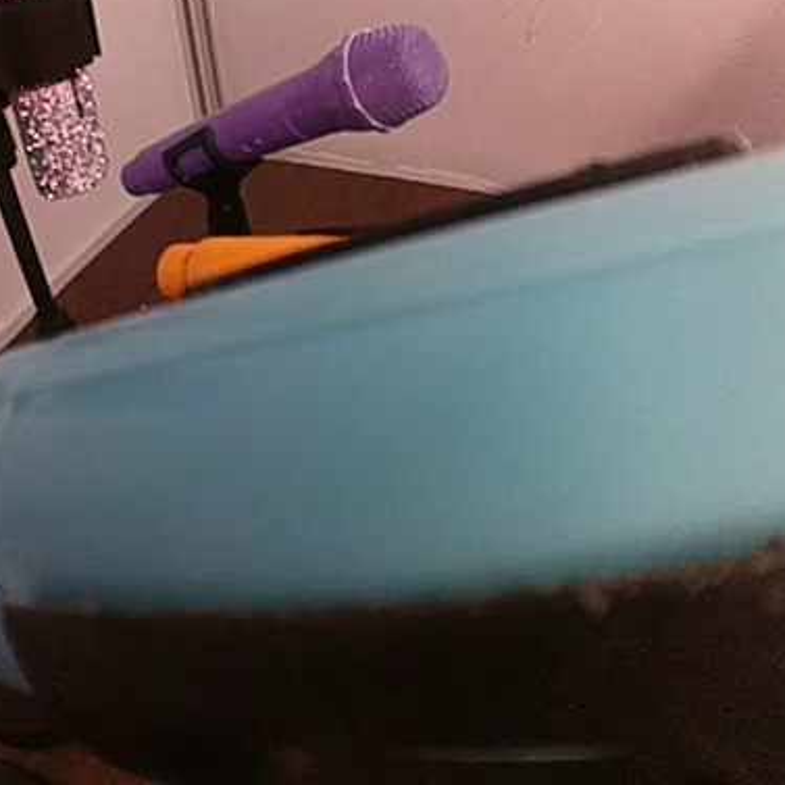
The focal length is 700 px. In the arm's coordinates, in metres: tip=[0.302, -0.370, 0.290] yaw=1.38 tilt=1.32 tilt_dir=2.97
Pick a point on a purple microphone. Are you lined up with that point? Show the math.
Purple microphone: at (386, 76)
Going straight down, the gripper lands: below the picture
Gap right in the picture ≈ 0.002 m
Gap up in the picture ≈ 0.249 m
Picture right, in the arm's axes = (cos(yaw), sin(yaw)) = (cos(1.38), sin(1.38)) = (0.190, 0.982)
Picture up, in the arm's axes = (-sin(yaw), cos(yaw)) = (-0.982, 0.190)
Move = gap right × picture right + gap up × picture up = 0.002 × (0.190, 0.982) + 0.249 × (-0.982, 0.190) = (-0.244, 0.049) m
New position = tip + move = (0.302, -0.370) + (-0.244, 0.049) = (0.058, -0.321) m
Length of the move = √((-0.244)² + 0.049²) = 0.249 m
Lined up (within 0.02 m)? 0.249 ≥ 0.02, so no
